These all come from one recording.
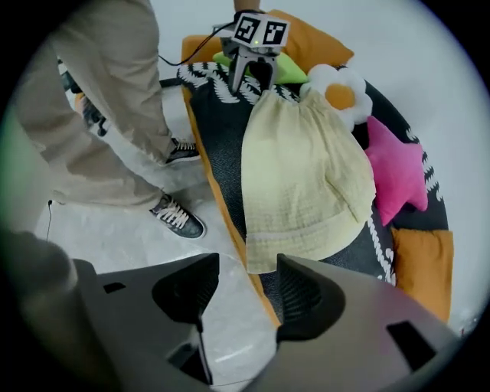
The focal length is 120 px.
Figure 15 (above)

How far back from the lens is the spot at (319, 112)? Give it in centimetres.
31 cm
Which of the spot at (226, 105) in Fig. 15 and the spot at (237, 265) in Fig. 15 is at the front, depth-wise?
The spot at (226, 105) in Fig. 15
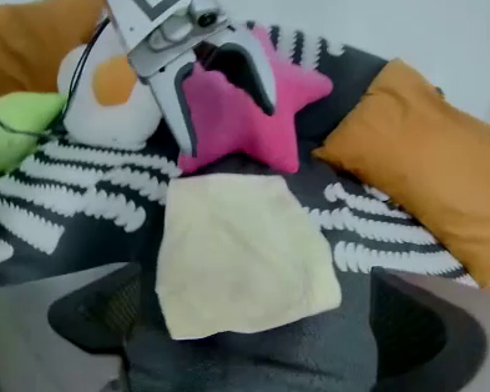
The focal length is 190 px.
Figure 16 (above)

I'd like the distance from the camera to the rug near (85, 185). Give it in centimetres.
28 cm
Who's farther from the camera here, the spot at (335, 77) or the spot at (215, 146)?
The spot at (335, 77)
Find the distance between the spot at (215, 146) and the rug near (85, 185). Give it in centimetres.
25 cm
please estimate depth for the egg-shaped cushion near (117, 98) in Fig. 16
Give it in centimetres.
36 cm
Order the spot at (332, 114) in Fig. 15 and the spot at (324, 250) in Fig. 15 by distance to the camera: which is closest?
The spot at (324, 250) in Fig. 15
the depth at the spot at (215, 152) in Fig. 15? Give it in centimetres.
19 cm
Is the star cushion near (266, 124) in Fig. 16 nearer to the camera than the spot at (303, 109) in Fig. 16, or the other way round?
The star cushion near (266, 124) in Fig. 16
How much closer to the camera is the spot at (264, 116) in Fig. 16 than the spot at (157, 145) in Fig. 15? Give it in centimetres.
7 cm
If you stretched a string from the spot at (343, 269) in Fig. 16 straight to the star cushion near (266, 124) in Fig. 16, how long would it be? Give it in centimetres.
27 cm
